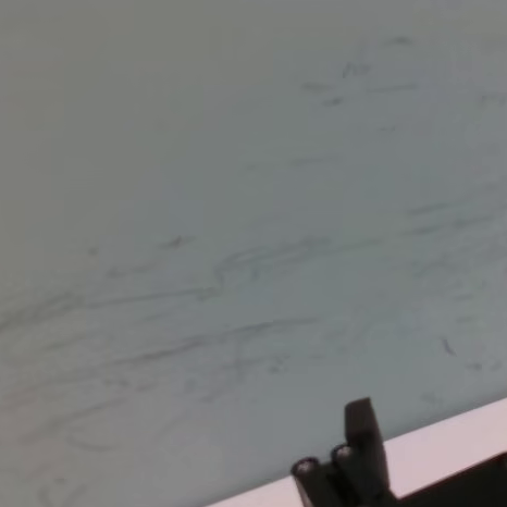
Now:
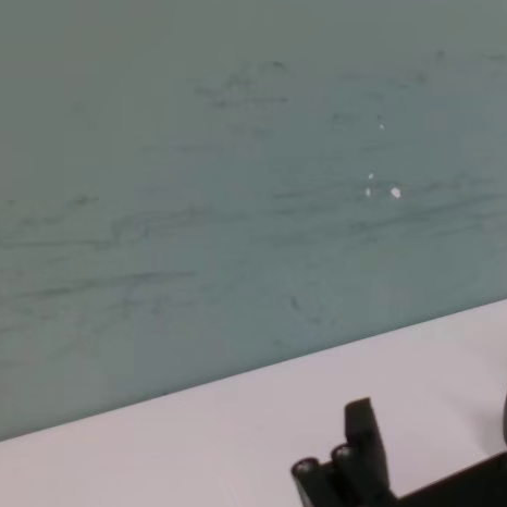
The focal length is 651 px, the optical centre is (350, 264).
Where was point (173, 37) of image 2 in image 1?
[269, 22]
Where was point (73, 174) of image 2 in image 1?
[163, 209]
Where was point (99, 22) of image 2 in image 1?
[178, 14]
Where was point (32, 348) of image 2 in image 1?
[132, 427]
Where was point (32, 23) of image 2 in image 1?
[96, 25]
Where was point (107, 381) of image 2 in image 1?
[223, 460]
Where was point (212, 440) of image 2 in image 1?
out of view
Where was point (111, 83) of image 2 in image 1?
[199, 90]
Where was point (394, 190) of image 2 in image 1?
out of view
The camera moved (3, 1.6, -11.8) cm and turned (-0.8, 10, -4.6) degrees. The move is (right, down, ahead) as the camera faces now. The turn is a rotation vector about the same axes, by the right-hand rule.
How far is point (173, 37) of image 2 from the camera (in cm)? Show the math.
Match in image 1: (269, 22)
Lens distortion: small
Without the rotation = (269, 22) rotated by (0.8, -10, 4.6) degrees = (170, -8)
Parallax in y = -8 - 37 = -45 px
Pixels from centre = -8 - 264 = -272 px
Depth = (focal length * move down - pixels from centre * move ahead) / parallax = (651 * 1.6 - (-272) * (-11.8)) / (-45) = (1041.6 - 3209.6) / (-45) = -2168 / (-45) = 48.2 cm
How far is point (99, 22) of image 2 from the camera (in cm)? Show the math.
Match in image 1: (178, 14)
Lens distortion: small
Without the rotation = (178, 14) rotated by (0.8, -10, 4.6) degrees = (71, -31)
Parallax in y = -31 - 22 = -53 px
Pixels from centre = -31 - 264 = -295 px
Depth = (focal length * move down - pixels from centre * move ahead) / parallax = (651 * 1.6 - (-295) * (-11.8)) / (-53) = (1041.6 - 3481) / (-53) = -2439.4 / (-53) = 46.0 cm
